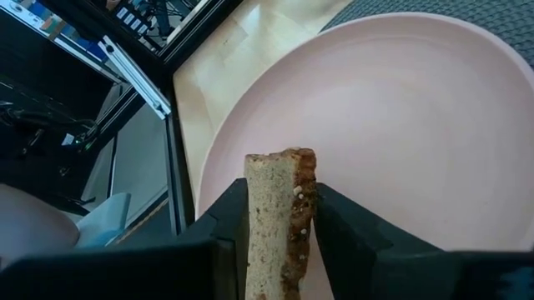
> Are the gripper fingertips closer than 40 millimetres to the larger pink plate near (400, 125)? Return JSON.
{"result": false}
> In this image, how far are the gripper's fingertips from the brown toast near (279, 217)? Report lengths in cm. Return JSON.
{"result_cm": 1.5}
